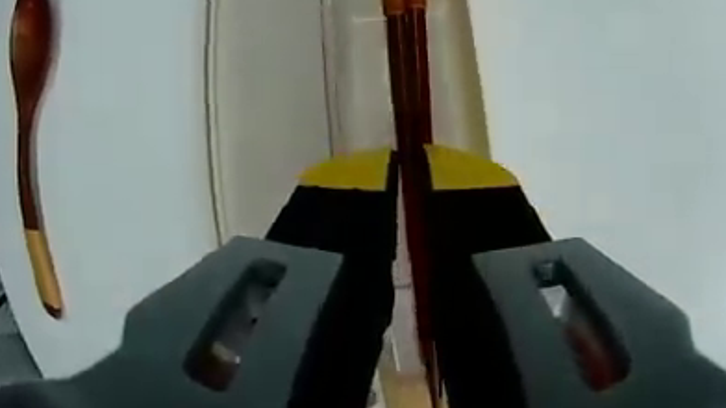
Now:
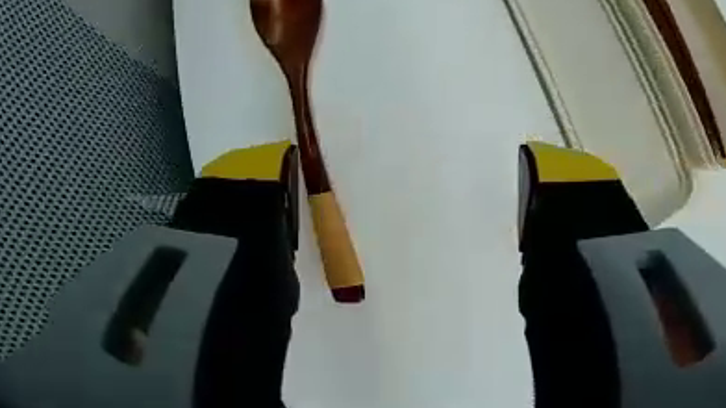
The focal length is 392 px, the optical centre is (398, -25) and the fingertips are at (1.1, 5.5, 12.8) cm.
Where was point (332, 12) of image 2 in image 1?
[62, 61]
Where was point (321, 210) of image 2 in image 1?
[33, 244]
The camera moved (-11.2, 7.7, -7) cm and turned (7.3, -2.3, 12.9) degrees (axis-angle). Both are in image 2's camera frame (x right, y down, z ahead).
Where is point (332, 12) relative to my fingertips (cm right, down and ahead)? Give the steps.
In image 1: (62, 61)
Lens distortion: too large to triangulate
Estimated depth ≈ 20.6 cm
Right of the camera = (x − centre x) × depth ÷ focal length = (332 − 398) × 20.6 ÷ 392 = -3.5 cm
Down from the camera = (y − centre y) × depth ÷ focal length = (12 − (-25)) × 20.6 ÷ 392 = 1.9 cm
From the fingertips = (right, down, depth) − fingertips = (-3.5, 1.9, 20.6) − (1.1, 5.5, 12.8) = (-4.6, -3.6, 7.8) cm
Would closing now pinch that exact spot? no
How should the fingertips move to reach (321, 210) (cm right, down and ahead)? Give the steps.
In image 1: (33, 244)
Lens distortion: too large to triangulate
Estimated depth ≈ 14.8 cm
Right of the camera ≈ -3.4 cm
Down from the camera ≈ 10.4 cm
From the fingertips = (right, down, depth) − fingertips = (-3.4, 10.4, 14.8) − (1.1, 5.5, 12.8) = (-4.5, 4.9, 2.0) cm
Would closing now pinch that exact spot? no
